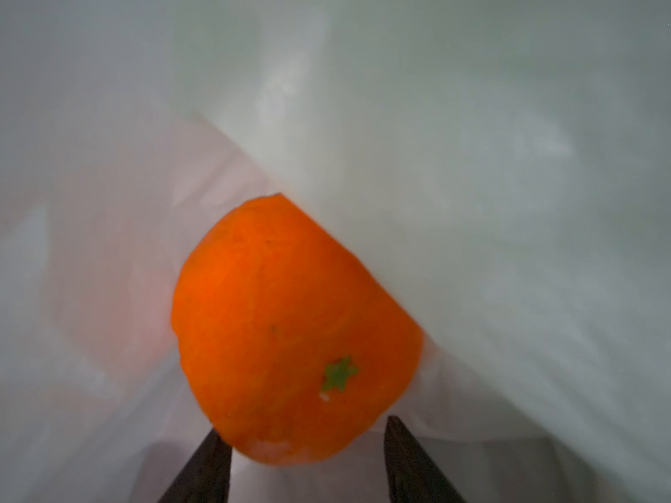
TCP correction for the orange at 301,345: right 0cm, up 3cm
